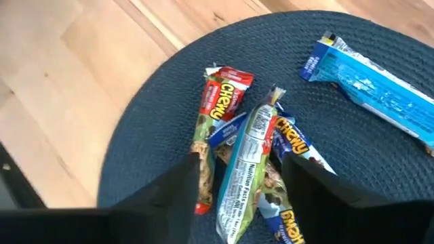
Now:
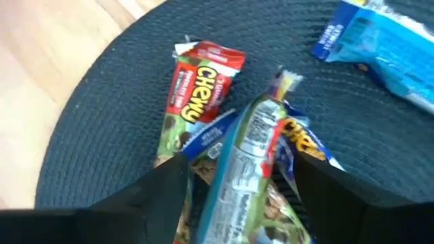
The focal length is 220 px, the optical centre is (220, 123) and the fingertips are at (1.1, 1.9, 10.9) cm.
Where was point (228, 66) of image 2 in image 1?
[241, 83]
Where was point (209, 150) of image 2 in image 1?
[228, 140]
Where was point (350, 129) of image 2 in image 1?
[326, 128]
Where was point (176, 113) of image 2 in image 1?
[206, 113]
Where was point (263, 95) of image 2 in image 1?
[263, 102]
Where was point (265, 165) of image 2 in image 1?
[265, 146]
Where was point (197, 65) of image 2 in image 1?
[221, 82]
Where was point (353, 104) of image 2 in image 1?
[329, 110]
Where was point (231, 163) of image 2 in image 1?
[243, 144]
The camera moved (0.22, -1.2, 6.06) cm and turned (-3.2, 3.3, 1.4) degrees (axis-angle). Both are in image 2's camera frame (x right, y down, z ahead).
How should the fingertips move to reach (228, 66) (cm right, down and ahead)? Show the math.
In image 1: (241, 83)
Lens distortion: small
With the camera's turn undone = (241, 83) rotated by (3.2, -3.3, -1.4) degrees = (227, 70)
Shift in y = 70 - 66 = 4 px, too small to triangulate
Depth ≈ 12.9 cm
Right of the camera = (x - centre x) × depth / focal length = (228 - 220) × 12.9 / 220 = 0.5 cm
Down from the camera = (y - centre y) × depth / focal length = (66 - 123) × 12.9 / 220 = -3.3 cm
Offset = (right, down, depth) - fingertips = (0.5, -3.3, 12.9) - (1.1, 1.9, 10.9) = (-0.6, -5.2, 2.0) cm
Between the fingers? no
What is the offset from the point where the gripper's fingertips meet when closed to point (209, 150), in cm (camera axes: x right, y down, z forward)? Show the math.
In image 1: (228, 140)
Lens distortion: small
With the camera's turn undone = (228, 140) rotated by (3.2, -3.3, -1.4) degrees = (216, 128)
Shift in y = 128 - 150 = -22 px
Pixels from centre = 128 - 123 = 5 px
Depth = (focal length × move down - pixels from centre × move ahead) / shift = (220 × (-1.2) - 5 × 6.06) / (-22) = (-264 - 30.3) / (-22) = -294.3 / (-22) = 13.4 cm
Right of the camera = (x - centre x) × depth / focal length = (209 - 220) × 13.4 / 220 = -0.7 cm
Down from the camera = (y - centre y) × depth / focal length = (150 - 123) × 13.4 / 220 = 1.6 cm
Offset = (right, down, depth) - fingertips = (-0.7, 1.6, 13.4) - (1.1, 1.9, 10.9) = (-1.8, -0.3, 2.5) cm
Between the fingers? no
